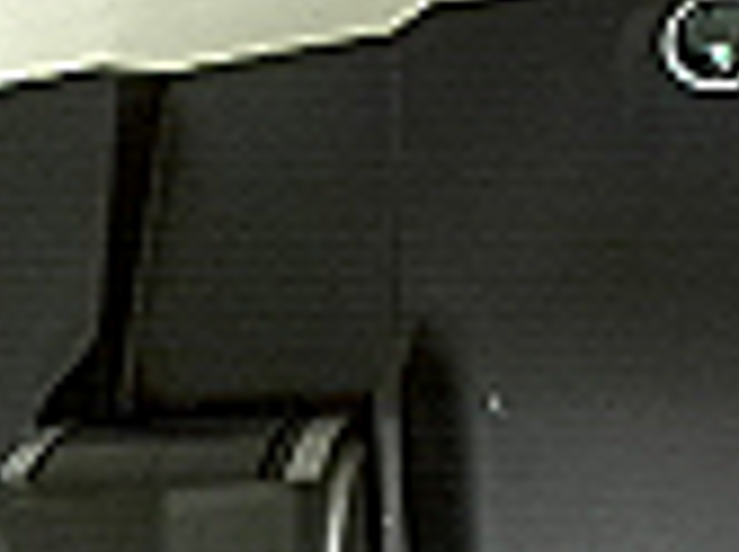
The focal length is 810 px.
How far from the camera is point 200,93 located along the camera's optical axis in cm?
55.7

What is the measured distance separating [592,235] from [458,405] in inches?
4.32

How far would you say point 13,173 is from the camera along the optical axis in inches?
21.37

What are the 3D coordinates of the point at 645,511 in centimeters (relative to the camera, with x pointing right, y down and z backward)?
(13.1, 11.2, -37.9)

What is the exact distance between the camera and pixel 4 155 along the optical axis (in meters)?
0.549

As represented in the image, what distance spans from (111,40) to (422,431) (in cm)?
64.4

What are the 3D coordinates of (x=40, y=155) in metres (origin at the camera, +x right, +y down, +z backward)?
(-0.217, -0.080, -0.539)

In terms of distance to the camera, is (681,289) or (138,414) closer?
(681,289)

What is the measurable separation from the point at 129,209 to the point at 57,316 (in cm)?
8.0

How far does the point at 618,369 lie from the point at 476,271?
0.086 meters

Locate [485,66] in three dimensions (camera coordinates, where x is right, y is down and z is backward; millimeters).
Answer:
(64, -115, -437)

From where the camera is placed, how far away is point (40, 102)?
549mm

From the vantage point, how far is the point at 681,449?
0.380 metres

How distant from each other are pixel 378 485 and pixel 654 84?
0.804ft

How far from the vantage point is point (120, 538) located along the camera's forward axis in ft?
0.836

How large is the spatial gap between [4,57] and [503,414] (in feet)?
2.493

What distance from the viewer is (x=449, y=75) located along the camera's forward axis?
0.443 m

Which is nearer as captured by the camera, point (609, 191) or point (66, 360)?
point (609, 191)

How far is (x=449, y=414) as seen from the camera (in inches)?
15.89

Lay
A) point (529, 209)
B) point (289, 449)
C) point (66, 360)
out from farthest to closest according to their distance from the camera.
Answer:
point (66, 360), point (529, 209), point (289, 449)

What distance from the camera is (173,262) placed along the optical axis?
523mm

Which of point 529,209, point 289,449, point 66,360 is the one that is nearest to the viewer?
point 289,449
